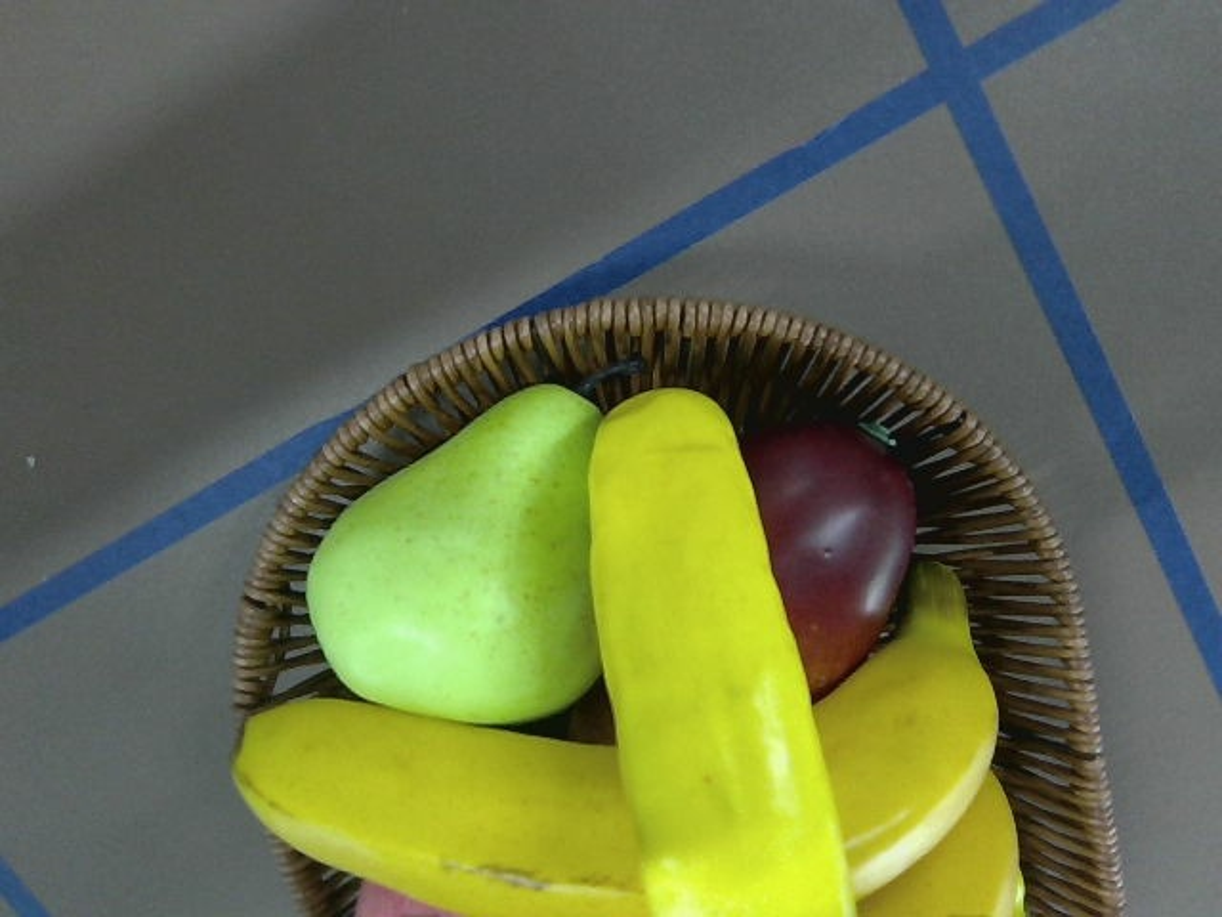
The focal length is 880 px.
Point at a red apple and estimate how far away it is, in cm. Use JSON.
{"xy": [841, 535], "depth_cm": 19.4}
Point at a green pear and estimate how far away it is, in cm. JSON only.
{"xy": [461, 575], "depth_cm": 18.3}
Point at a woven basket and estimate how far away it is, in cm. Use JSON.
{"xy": [1030, 554], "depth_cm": 22.8}
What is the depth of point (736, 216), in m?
0.235
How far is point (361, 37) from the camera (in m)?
0.228
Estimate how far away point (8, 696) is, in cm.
28.5
